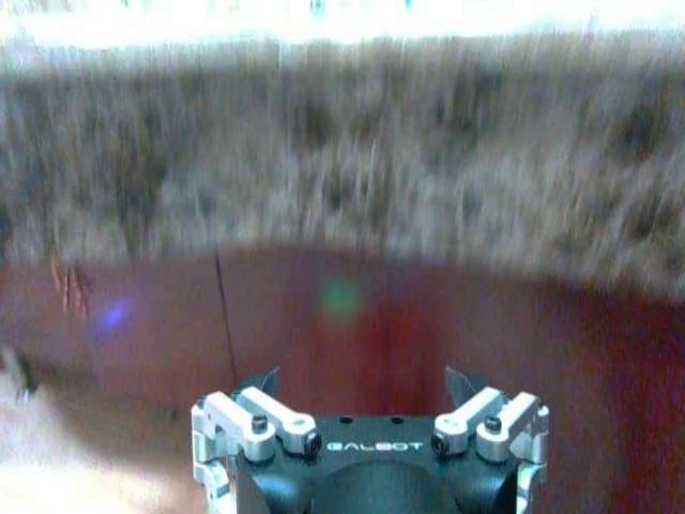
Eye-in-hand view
[request] How far is the surface at (65, 239) to the surface at (346, 122)?
[reply] It's about 15.1 inches.
[request] how much deeper in the frame is the surface at (65, 239) than the surface at (188, 45)
[reply] Roughly 3.9 inches farther from the camera.
[request] please estimate depth for the surface at (346, 122)
[reply] Somewhere near 16.7 inches.
[request] Roughly how far is the surface at (57, 246) from the surface at (188, 45) in the actual scene?
[reply] approx 11.3 inches
[request] Estimate the distance between the camera and the surface at (57, 246).
[reply] Maybe 18.1 inches.
